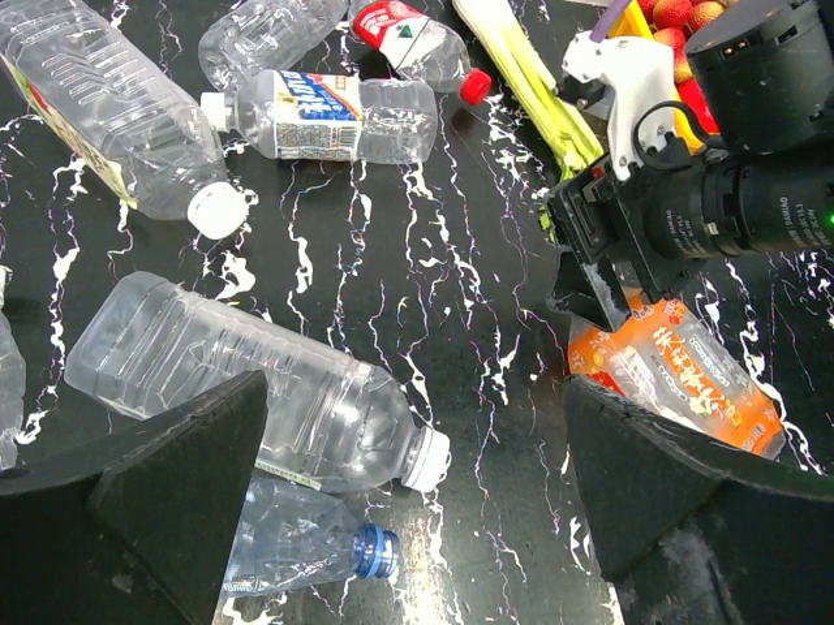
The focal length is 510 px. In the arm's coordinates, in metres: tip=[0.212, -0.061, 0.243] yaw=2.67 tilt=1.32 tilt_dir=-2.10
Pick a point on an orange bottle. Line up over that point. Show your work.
Orange bottle: at (661, 361)
Going straight down, the gripper lands at: (357, 468)
Error right in the image ≈ 0.213 m
Error up in the image ≈ 0.083 m
Image right, in the arm's axes = (cos(yaw), sin(yaw)) = (cos(2.67), sin(2.67)) = (-0.891, 0.454)
Image up, in the arm's axes = (-sin(yaw), cos(yaw)) = (-0.454, -0.891)
Move = error right × image right + error up × image up = 0.213 × (-0.891, 0.454) + 0.083 × (-0.454, -0.891) = (-0.227, 0.023) m
New position = tip + move = (0.212, -0.061) + (-0.227, 0.023) = (-0.015, -0.038) m
Length of the move = √((-0.227)² + 0.023²) = 0.228 m
Lined up already (within 0.02 m)? 0.228 ≥ 0.02, so no
